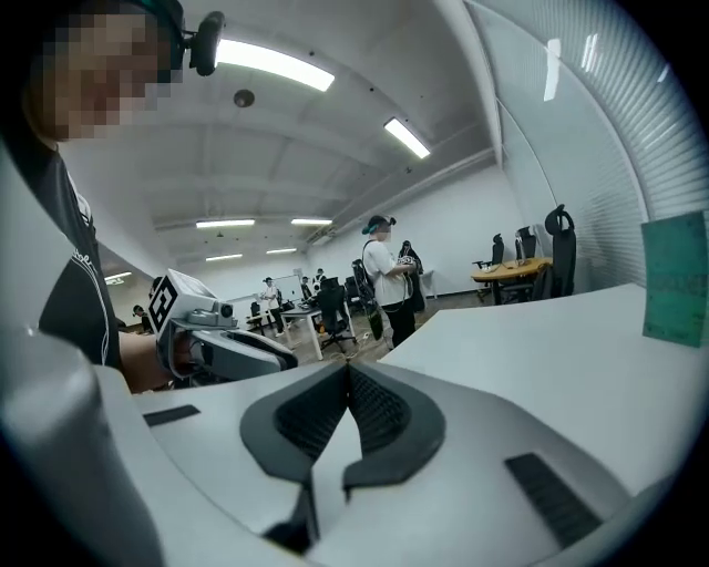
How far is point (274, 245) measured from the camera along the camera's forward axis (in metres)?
6.299

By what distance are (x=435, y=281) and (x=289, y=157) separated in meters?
4.576

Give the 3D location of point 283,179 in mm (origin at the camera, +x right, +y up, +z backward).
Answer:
(-1658, 2426, -3514)

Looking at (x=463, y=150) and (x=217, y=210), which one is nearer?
(x=463, y=150)

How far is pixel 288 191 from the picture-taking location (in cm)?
392.6

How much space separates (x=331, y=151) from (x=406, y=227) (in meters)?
2.723

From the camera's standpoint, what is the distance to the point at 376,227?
159.0 cm

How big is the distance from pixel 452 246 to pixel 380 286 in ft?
10.466

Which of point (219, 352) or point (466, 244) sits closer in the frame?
point (219, 352)

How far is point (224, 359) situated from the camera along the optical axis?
0.386ft

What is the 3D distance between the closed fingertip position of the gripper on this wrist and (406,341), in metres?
0.626

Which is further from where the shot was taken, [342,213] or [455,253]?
[342,213]

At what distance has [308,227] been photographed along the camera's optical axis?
6207 mm

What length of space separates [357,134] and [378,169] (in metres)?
1.487

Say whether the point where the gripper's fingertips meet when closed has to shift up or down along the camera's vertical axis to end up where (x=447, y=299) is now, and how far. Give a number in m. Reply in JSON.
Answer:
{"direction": "down", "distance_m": 0.435}

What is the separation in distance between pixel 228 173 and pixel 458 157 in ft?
15.839

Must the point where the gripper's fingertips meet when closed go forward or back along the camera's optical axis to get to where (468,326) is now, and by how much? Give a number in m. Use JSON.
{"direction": "forward", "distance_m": 0.493}

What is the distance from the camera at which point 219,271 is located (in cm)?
517.9

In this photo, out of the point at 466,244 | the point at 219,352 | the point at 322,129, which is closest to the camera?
the point at 219,352

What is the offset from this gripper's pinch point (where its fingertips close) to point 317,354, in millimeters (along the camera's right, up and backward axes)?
(-549, -1155, -2434)

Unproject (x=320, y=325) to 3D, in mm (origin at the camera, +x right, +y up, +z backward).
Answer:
(-553, -795, -2884)

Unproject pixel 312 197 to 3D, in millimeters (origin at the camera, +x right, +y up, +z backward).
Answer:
(-1153, 2458, -4600)

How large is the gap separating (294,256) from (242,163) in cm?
430.2

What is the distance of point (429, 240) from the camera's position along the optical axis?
406.8 cm

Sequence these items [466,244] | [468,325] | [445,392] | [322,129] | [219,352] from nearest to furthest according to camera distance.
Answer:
1. [445,392]
2. [219,352]
3. [468,325]
4. [322,129]
5. [466,244]

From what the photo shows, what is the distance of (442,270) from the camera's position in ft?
13.063

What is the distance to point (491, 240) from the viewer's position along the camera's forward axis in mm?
2987
